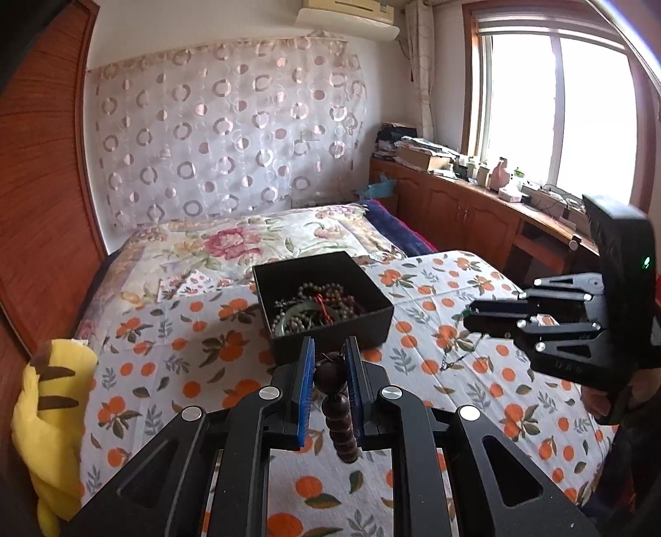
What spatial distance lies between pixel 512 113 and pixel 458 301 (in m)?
1.913

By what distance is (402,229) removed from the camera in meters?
1.238

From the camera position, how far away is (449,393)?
0.226 meters

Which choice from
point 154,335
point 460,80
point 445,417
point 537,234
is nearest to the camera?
point 445,417

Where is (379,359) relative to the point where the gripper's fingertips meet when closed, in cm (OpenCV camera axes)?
(5.4, 5.1, 13.6)

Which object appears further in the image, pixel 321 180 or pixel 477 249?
pixel 321 180

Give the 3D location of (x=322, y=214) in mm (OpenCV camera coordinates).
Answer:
(-45, -368, 1366)

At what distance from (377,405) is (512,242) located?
4.744 ft

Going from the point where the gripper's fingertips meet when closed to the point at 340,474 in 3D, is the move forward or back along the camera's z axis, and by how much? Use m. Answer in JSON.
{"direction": "forward", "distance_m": 0.033}

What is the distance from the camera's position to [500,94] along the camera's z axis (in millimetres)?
1213

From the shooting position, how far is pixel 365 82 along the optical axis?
172.2 cm

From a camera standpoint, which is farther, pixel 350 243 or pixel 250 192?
pixel 250 192

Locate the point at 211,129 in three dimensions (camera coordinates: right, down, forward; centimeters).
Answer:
(-90.2, -115.0, 152.4)

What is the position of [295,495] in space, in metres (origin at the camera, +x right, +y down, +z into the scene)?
(-0.028, 0.168, 0.145)

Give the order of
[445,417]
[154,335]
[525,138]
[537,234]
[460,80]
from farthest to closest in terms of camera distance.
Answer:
[460,80] → [525,138] → [537,234] → [154,335] → [445,417]

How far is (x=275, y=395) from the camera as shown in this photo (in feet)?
0.253

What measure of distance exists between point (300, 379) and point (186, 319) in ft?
0.926

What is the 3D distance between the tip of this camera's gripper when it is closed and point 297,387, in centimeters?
4.9

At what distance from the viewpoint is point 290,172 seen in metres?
1.975

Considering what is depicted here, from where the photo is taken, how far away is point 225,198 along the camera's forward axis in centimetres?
187.6

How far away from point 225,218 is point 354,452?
2.139 m

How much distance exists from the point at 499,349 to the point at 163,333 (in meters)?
0.441

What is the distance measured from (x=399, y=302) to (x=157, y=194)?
206.6 cm

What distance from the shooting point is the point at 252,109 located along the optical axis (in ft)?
5.123

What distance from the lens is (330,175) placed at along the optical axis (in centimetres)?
209.2

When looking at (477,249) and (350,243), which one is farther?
(477,249)

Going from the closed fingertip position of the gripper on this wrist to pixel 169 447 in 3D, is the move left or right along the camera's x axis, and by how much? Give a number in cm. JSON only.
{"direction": "left", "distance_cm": 4.5}
